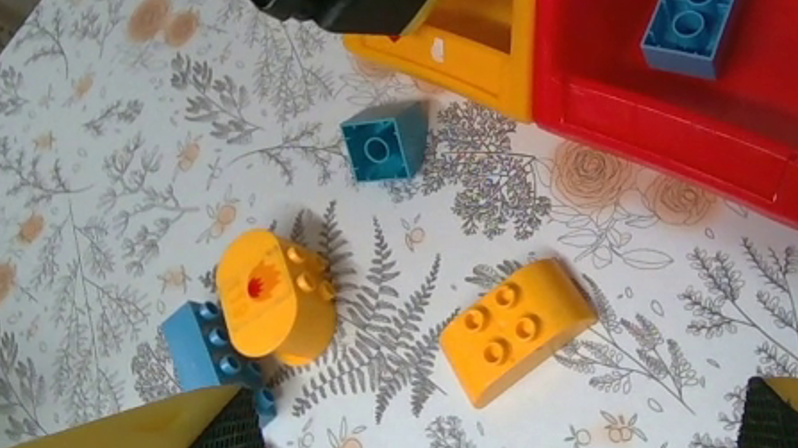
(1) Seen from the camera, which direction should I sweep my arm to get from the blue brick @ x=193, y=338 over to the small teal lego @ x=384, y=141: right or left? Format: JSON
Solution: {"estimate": "right"}
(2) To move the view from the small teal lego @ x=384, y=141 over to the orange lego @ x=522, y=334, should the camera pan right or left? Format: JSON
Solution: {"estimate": "right"}
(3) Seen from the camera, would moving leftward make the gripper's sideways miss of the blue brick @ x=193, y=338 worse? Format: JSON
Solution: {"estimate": "no"}
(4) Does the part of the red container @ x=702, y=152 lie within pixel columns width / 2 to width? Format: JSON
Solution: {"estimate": "yes"}
